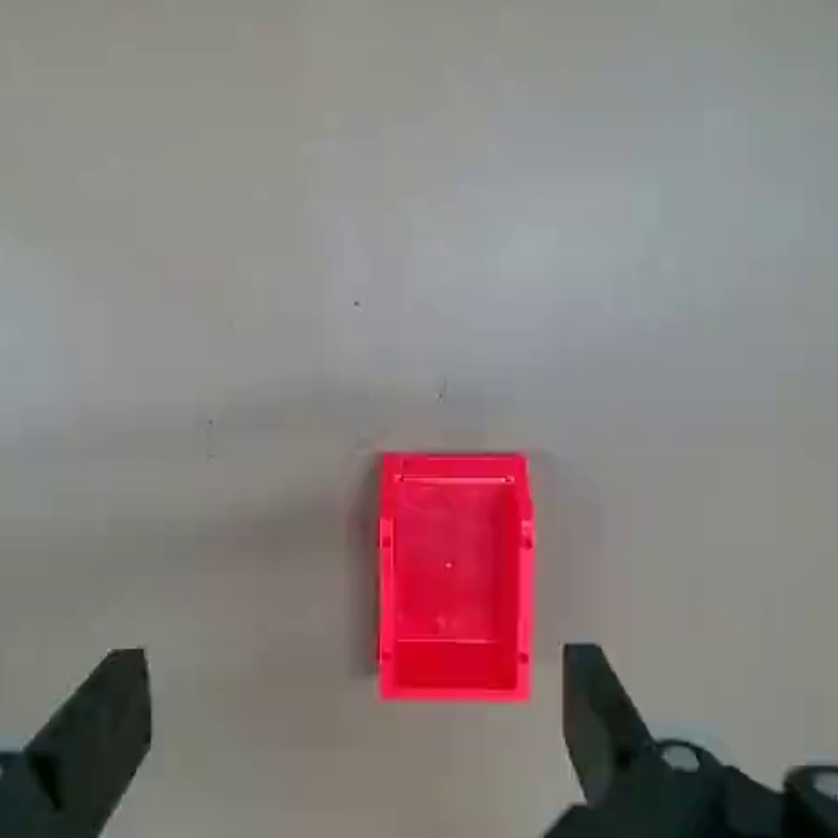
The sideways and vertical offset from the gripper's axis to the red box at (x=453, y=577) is 5 cm right and 14 cm down.
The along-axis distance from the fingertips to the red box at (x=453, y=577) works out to 41 cm.
